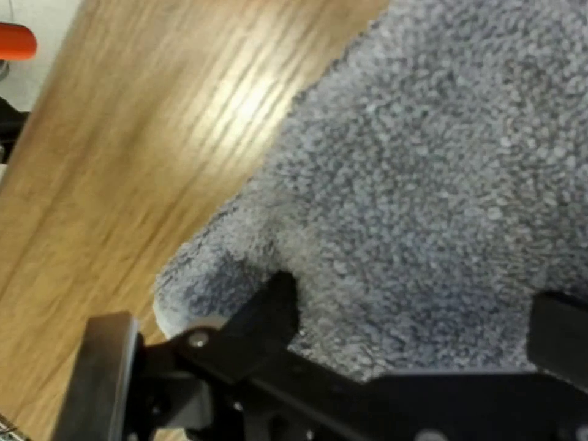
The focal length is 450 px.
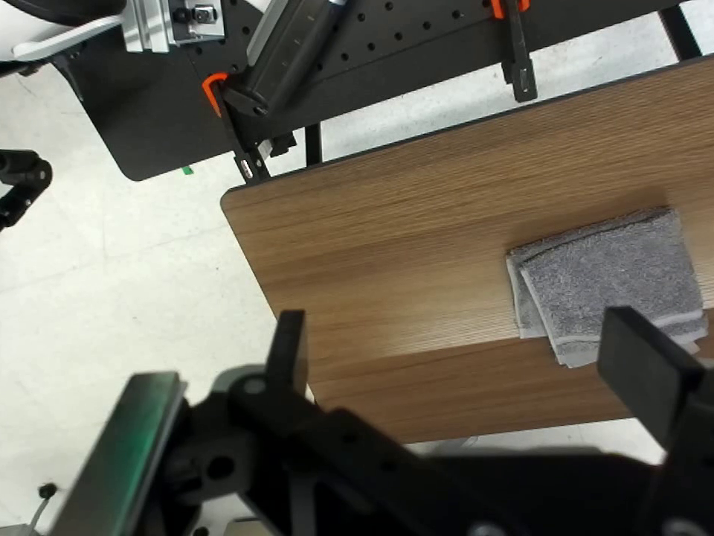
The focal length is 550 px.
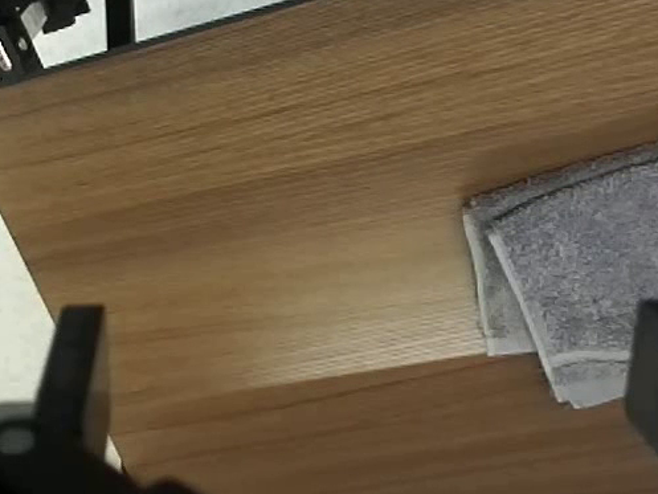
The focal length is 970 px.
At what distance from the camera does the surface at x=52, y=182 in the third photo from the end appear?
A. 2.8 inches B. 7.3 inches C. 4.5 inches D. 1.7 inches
B. 7.3 inches
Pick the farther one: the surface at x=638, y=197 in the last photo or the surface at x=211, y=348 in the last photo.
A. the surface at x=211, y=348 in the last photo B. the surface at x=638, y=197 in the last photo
A. the surface at x=211, y=348 in the last photo
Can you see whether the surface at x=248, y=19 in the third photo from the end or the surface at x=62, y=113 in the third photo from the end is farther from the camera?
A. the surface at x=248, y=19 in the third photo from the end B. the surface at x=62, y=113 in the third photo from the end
B. the surface at x=62, y=113 in the third photo from the end
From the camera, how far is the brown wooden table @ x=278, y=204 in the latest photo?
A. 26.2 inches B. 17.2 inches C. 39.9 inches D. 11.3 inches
A. 26.2 inches
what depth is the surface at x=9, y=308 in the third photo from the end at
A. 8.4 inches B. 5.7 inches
A. 8.4 inches
